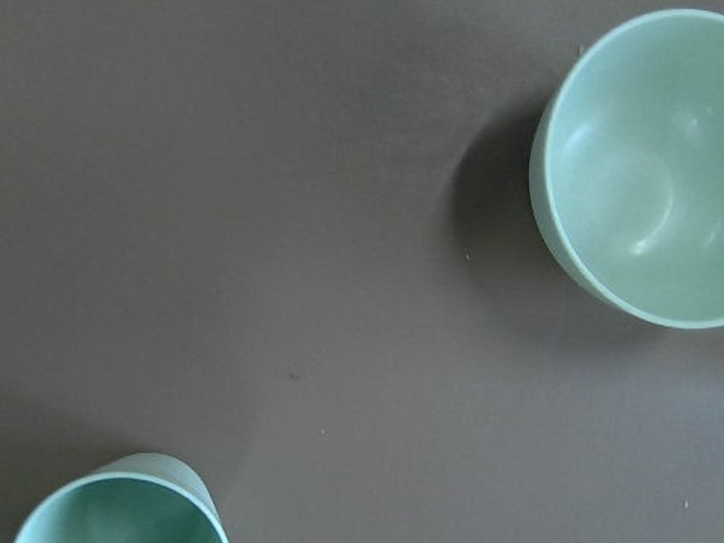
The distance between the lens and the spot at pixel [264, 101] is 0.327 m.
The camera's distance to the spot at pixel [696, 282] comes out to 0.323 m.
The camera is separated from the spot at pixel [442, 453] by 0.334 m.
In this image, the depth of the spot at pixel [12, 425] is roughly 0.298 m.
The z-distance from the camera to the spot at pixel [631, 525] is 0.351 m.
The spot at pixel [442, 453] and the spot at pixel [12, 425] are 0.199 m apart.
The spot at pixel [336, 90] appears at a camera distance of 0.334 m.
